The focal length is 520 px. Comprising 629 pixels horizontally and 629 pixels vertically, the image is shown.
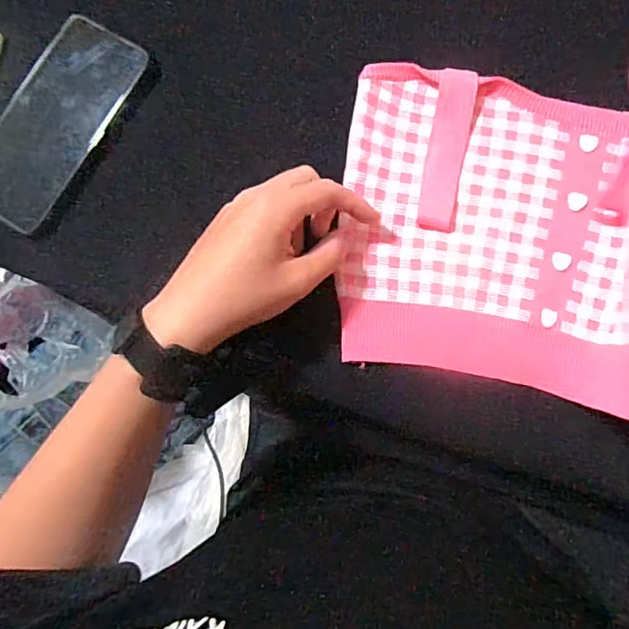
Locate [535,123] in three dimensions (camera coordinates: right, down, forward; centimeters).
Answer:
(16.3, -14.0, 36.2)

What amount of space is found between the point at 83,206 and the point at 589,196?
0.38m

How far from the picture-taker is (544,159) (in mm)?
358

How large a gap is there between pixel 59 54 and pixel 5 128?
0.07 metres

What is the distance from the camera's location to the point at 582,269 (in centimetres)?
34.8

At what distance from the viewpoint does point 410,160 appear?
37.4 centimetres

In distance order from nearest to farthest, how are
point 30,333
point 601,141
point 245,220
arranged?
point 245,220 < point 601,141 < point 30,333

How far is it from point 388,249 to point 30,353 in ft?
1.40

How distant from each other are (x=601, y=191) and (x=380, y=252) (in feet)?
0.53

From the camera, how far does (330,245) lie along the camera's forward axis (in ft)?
1.10

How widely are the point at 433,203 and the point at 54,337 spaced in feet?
1.51

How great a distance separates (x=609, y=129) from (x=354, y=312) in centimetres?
22.6

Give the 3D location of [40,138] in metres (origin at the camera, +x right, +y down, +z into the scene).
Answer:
(-0.200, -0.131, 0.402)

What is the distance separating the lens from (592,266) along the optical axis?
1.139 ft

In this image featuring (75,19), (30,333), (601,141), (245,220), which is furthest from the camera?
(30,333)

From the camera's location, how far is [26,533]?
32.9cm

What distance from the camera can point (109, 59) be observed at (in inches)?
15.90

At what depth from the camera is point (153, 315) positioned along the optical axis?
12.51 inches

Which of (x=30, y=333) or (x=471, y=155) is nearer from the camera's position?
(x=471, y=155)

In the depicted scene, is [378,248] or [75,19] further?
[75,19]

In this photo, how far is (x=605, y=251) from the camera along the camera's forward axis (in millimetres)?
345

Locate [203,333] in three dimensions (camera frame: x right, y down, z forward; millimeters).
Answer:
(-63, 10, 311)

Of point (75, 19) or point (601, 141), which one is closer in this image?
point (601, 141)
